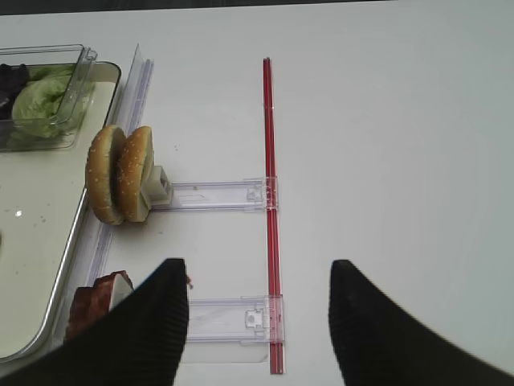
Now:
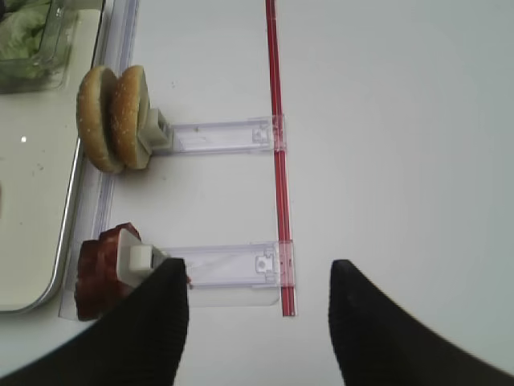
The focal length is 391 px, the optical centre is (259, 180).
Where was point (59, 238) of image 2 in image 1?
[52, 286]
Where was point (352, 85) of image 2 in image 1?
[340, 154]
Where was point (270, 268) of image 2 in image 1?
[259, 323]
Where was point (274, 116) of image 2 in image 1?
[267, 177]
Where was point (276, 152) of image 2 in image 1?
[269, 210]
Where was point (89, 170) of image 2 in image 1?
[90, 223]
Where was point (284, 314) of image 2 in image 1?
[272, 372]
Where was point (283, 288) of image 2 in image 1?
[272, 344]
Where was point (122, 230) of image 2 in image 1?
[117, 275]
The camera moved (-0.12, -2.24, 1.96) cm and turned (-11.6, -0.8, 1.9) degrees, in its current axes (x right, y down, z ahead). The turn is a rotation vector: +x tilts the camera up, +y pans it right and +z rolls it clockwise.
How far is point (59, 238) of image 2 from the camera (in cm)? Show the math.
In image 1: (52, 286)
Lens distortion: small
With the camera's turn undone = (52, 286) rotated by (11.6, 0.8, -1.9) degrees = (68, 210)
Shift in y = 210 − 238 = -28 px
Pixels from centre = 210 − 180 = 30 px
Depth = (focal length × move down − pixels from centre × move ahead) / shift = (391 × (-2.24) − 30 × 1.96) / (-28) = (-875.84 − 58.8) / (-28) = -934.64 / (-28) = 33.4 cm
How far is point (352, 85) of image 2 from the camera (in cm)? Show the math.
In image 1: (340, 154)
Lens distortion: small
With the camera's turn undone = (340, 154) rotated by (11.6, 0.8, -1.9) degrees = (346, 69)
Shift in y = 69 − 85 = -16 px
Pixels from centre = 69 − 180 = -111 px
Depth = (focal length × move down − pixels from centre × move ahead) / shift = (391 × (-2.24) − (-111) × 1.96) / (-16) = (-875.84 − (-217.56)) / (-16) = -658.28 / (-16) = 41.1 cm
